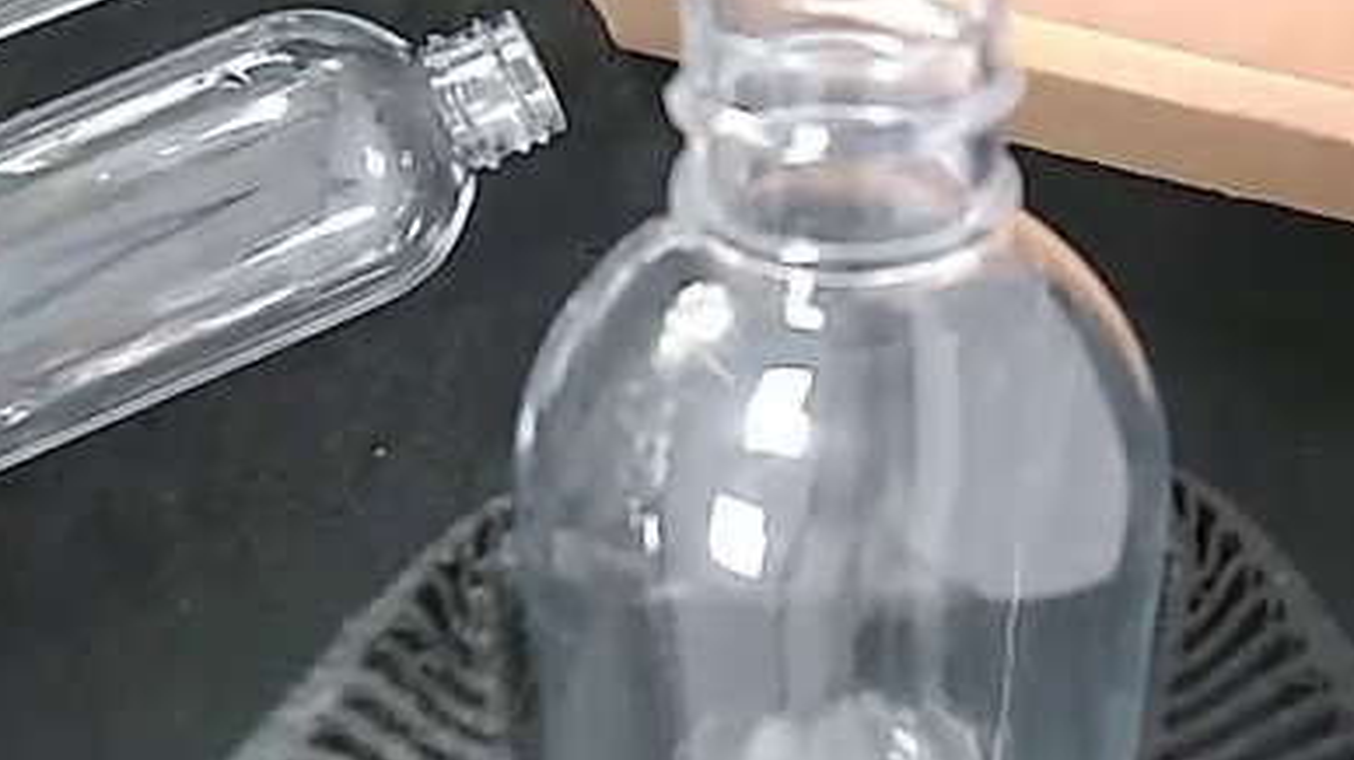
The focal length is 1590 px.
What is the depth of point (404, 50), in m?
0.223
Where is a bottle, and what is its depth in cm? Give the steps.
Location: (187, 215)
Edges: (89, 91), (213, 377)
Size in the image = √((213 − 89)² + (377 − 91)²) = 312 px
Real size ≈ 4.2 cm
Distance from the camera = focal length × real size / size in the image = 1590 × 4.2 / 312 = 21.4 cm
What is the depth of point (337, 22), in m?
0.227
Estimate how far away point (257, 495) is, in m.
0.236
